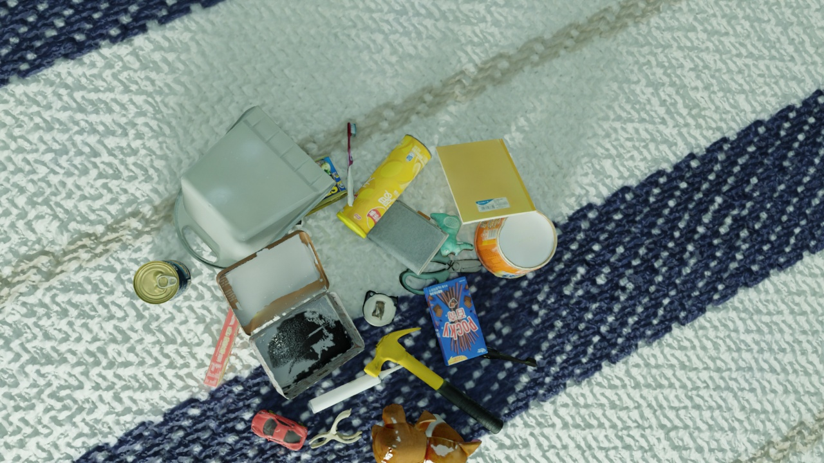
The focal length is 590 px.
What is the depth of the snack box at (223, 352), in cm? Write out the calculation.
Opposite edges: (235, 315), (209, 386)
True span across the line of sight ~ 14.0 cm
Span in the image = sqrt((235 - 209)**2 + (386 - 315)**2) = 76 px
Depth = focal length * true span / span in the image = 590 * 14.0 / 76 = 108.7 cm
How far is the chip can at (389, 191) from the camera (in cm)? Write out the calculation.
Opposite edges: (422, 144), (349, 228)
True span across the line of sight ~ 21.8 cm
Span in the image = sqrt((422 - 349)**2 + (228 - 144)**2) = 111 px
Depth = focal length * true span / span in the image = 590 * 21.8 / 111 = 115.9 cm
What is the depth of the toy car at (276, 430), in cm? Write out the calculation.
Opposite edges: (253, 418), (305, 440)
True span across the line of sight ~ 10.7 cm
Span in the image = sqrt((305 - 253)**2 + (440 - 418)**2) = 56 px
Depth = focal length * true span / span in the image = 590 * 10.7 / 56 = 112.7 cm
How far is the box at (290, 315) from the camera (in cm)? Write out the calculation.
Opposite edges: (257, 251), (324, 376)
True span across the line of sight ~ 25.6 cm
Span in the image = sqrt((324 - 257)**2 + (376 - 251)**2) = 142 px
Depth = focal length * true span / span in the image = 590 * 25.6 / 142 = 106.4 cm
